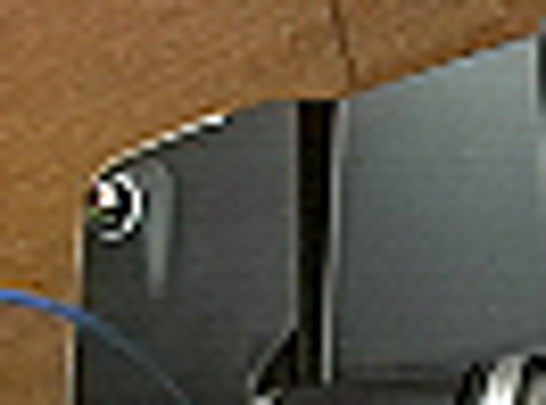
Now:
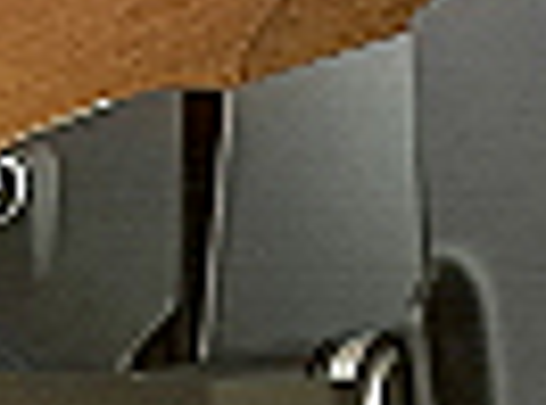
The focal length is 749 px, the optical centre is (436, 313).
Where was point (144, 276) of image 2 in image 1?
[264, 294]
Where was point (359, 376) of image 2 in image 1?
[517, 400]
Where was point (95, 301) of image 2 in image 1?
[213, 319]
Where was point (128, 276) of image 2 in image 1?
[246, 294]
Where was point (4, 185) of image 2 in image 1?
[119, 202]
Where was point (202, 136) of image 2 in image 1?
[317, 148]
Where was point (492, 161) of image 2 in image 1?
out of view
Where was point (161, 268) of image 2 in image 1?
[281, 285]
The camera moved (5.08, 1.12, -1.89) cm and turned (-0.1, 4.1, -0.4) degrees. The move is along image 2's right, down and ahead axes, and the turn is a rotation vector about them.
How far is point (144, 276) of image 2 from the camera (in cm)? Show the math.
Same point in image 1: (264, 294)
Lens distortion: small
Without the rotation = (264, 294) rotated by (0.1, -4.1, 0.4) degrees = (207, 291)
Disparity in x = 207 − 144 = 63 px
Pixels from centre = 207 − 436 = -229 px
Depth = (focal length × move right − pixels from centre × move ahead) ÷ disparity = (749 × 5.08 − (-229) × (-1.89)) ÷ 63 = (3804.92 − 432.81) ÷ 63 = 3372.11 ÷ 63 = 53.5 cm
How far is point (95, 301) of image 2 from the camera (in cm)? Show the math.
Same point in image 1: (213, 319)
Lens distortion: small
Without the rotation = (213, 319) rotated by (0.1, -4.1, 0.4) degrees = (153, 316)
Disparity in x = 153 − 95 = 58 px
Pixels from centre = 153 − 436 = -283 px
Depth = (focal length × move right − pixels from centre × move ahead) ÷ disparity = (749 × 5.08 − (-283) × (-1.89)) ÷ 58 = (3804.92 − 534.87) ÷ 58 = 3270.05 ÷ 58 = 56.4 cm
